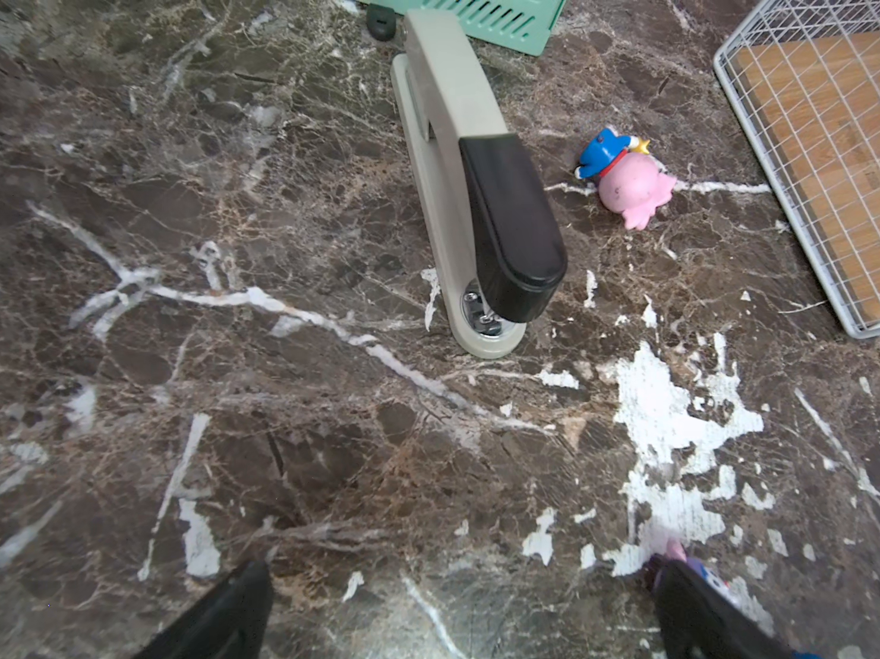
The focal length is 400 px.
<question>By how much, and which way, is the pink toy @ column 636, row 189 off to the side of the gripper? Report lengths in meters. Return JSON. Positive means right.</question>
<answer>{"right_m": 0.089}</answer>
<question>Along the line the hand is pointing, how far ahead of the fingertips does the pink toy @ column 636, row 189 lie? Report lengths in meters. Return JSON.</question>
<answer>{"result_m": 0.156}</answer>
